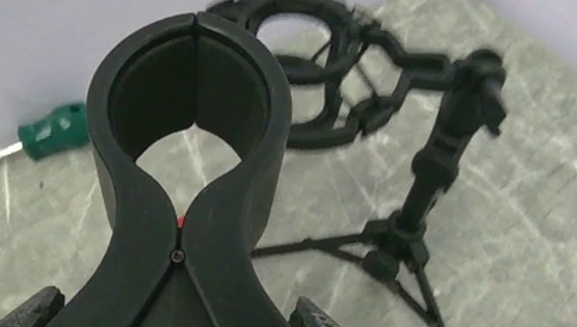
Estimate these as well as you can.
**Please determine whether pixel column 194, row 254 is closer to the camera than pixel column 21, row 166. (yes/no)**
yes

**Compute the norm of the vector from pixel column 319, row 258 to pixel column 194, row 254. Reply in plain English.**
About 32.4 cm, straight-line.

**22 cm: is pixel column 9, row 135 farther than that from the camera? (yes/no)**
yes

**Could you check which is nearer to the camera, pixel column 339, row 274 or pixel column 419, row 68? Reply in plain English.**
Pixel column 419, row 68, by the look of it.

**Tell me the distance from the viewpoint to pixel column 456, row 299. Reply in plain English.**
Somewhere near 42.7 cm.

